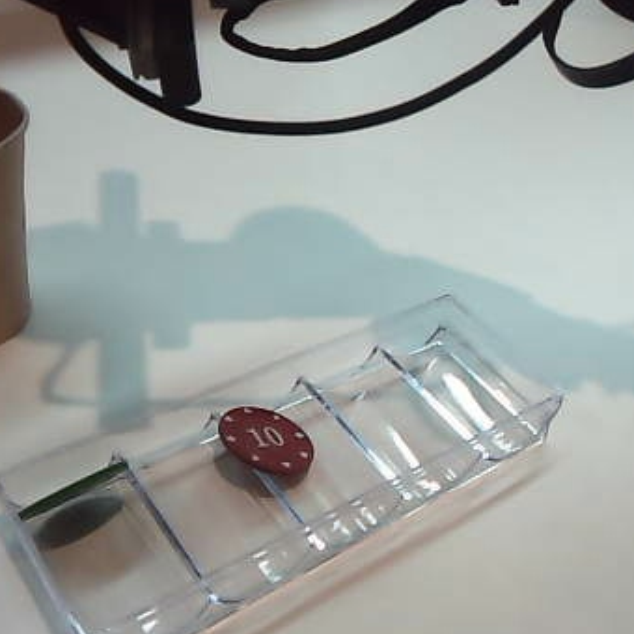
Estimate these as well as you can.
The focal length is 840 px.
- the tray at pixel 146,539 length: 224 mm
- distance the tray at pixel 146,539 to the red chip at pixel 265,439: 59 mm
